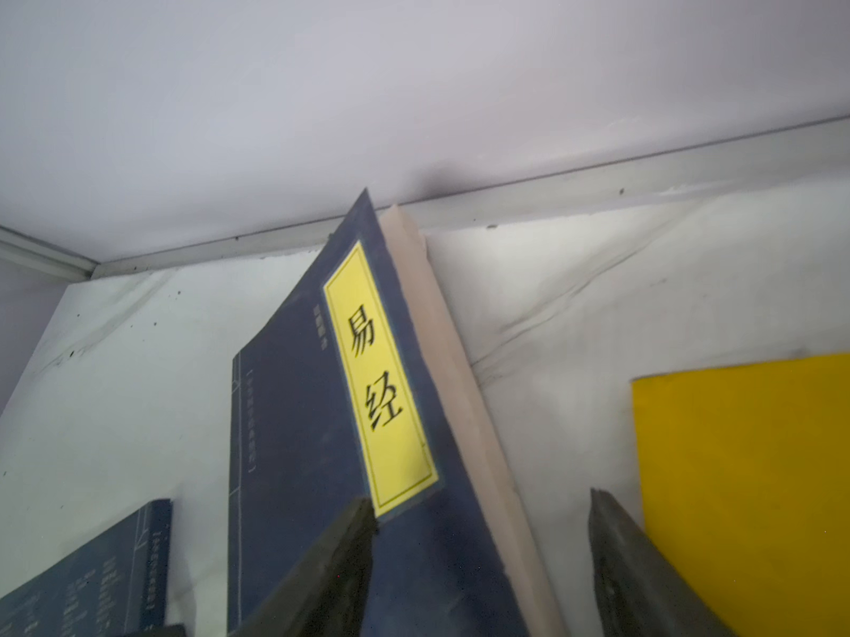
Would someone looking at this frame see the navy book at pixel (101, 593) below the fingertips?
Yes.
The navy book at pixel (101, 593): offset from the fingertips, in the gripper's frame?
You'd move 0.189 meters to the left, 0.116 meters down and 0.042 meters forward.
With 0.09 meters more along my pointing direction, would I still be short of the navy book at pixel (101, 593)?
No
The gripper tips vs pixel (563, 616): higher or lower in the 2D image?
The gripper tips are higher in the 2D image.
